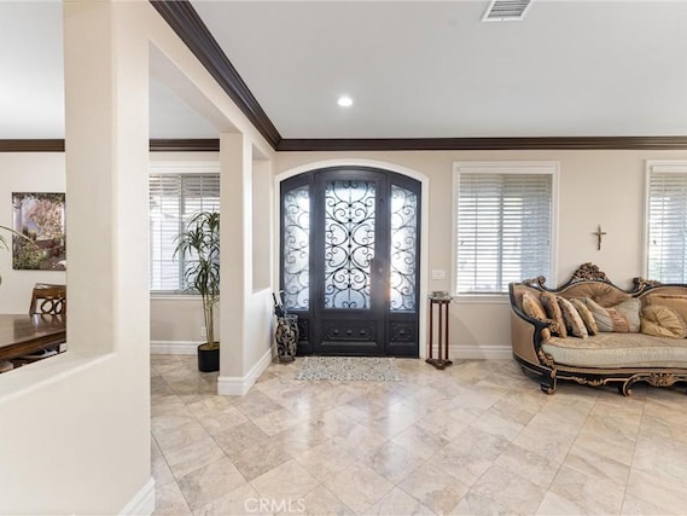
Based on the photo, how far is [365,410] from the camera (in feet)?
8.97

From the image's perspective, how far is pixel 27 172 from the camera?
418cm

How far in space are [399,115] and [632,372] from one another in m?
3.38

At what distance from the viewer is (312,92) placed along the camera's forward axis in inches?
108

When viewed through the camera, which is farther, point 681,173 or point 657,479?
point 681,173

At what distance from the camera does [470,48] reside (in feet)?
6.92

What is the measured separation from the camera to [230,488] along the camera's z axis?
1891mm

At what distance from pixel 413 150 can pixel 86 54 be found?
128 inches

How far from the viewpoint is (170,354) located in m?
4.17

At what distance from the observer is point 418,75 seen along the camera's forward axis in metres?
2.45

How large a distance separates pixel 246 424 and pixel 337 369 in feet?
4.26

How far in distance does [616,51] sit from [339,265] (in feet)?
10.4

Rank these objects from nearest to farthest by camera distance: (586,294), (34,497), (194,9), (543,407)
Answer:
(34,497), (194,9), (543,407), (586,294)

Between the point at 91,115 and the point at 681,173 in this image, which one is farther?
the point at 681,173

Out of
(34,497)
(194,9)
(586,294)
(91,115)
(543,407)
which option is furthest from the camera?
(586,294)

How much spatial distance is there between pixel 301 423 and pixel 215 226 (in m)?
2.37

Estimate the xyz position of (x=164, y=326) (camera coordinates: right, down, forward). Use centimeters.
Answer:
(-231, 90, 419)

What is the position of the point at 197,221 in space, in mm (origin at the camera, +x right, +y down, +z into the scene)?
(-1864, -466, 4120)

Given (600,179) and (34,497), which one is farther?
(600,179)

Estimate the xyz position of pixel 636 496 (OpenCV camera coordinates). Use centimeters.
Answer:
(172, 139, 178)

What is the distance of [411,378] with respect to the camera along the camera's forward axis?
11.1 feet

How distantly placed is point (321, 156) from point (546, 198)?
290 cm

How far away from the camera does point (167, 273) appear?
4223 mm
